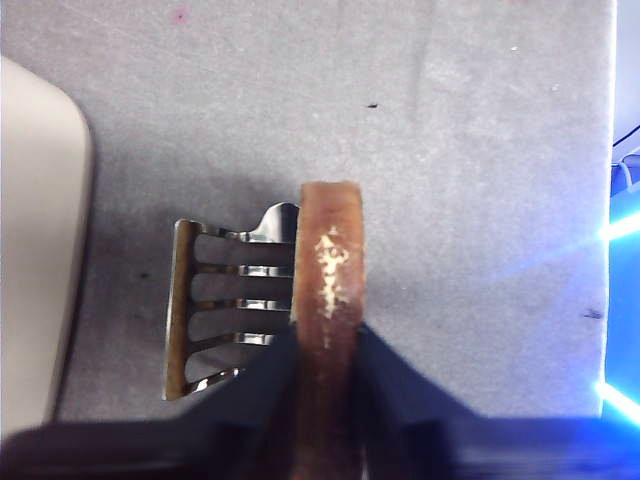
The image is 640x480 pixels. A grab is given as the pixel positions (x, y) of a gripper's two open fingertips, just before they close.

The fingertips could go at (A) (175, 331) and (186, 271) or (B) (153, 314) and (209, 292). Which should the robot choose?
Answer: B

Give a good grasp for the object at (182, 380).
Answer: [[145, 343], [214, 268]]

